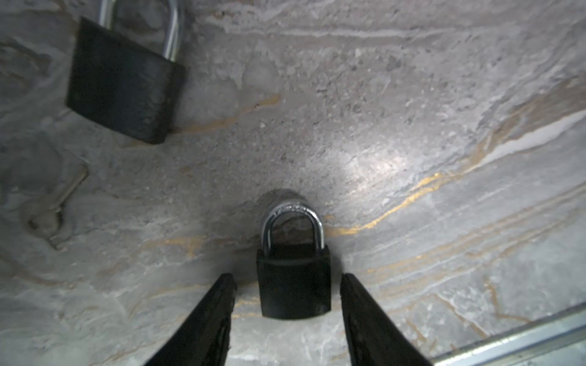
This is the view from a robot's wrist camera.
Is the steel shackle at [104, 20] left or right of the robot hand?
left

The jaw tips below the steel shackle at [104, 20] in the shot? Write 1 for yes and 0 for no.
1

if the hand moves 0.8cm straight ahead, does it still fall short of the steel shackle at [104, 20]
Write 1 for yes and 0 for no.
1

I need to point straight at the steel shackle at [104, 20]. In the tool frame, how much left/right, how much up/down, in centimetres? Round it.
left by 6cm, up by 10cm

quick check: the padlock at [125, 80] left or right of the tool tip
left

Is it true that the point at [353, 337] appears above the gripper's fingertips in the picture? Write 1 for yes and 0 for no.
0

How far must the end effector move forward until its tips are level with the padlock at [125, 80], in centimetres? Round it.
1cm

